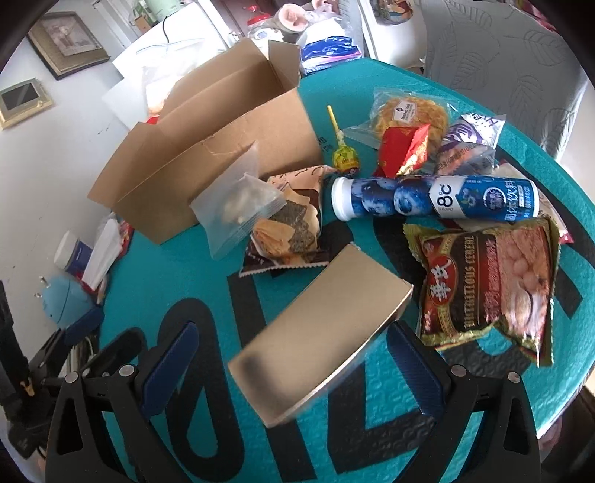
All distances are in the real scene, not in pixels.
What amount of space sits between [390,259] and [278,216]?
0.088m

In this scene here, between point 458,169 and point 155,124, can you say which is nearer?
point 458,169

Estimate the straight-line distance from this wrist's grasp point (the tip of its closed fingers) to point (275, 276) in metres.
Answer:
0.051

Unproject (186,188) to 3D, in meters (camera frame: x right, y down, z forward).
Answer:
(-0.103, -0.064, 0.199)

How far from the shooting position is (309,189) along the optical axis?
0.568 feet

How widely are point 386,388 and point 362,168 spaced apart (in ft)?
0.586

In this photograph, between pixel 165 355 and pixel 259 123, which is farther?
pixel 259 123

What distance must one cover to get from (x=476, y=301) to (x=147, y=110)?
72.3 centimetres

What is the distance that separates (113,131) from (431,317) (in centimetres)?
104.4

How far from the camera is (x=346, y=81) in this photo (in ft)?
1.001

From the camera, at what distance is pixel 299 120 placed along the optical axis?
172 mm

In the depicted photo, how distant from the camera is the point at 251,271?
16.6 cm

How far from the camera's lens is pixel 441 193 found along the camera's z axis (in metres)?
0.112

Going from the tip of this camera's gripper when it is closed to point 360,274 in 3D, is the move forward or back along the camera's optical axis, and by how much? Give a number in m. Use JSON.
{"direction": "back", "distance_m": 0.019}

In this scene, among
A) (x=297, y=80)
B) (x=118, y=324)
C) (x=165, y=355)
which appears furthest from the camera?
(x=118, y=324)

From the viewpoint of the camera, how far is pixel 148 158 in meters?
0.285

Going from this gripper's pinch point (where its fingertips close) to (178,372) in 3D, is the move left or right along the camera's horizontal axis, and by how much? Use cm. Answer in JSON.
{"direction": "left", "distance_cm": 5.0}

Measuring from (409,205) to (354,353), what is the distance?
0.093 metres

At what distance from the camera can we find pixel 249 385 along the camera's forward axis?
0.103 m

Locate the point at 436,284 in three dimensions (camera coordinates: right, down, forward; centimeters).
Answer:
(7.3, 1.6, 10.0)

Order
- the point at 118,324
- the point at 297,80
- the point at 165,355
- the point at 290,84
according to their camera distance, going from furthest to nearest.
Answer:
the point at 118,324 → the point at 290,84 → the point at 297,80 → the point at 165,355

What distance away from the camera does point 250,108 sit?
345 millimetres

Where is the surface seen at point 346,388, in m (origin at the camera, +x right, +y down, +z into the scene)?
(0.032, 0.081, 0.117)

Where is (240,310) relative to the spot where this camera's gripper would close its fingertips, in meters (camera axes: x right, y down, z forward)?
(-0.042, 0.008, 0.043)

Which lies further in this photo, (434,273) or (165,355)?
(434,273)

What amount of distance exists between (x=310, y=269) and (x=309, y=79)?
39.9 cm

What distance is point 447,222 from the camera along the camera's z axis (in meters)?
0.129
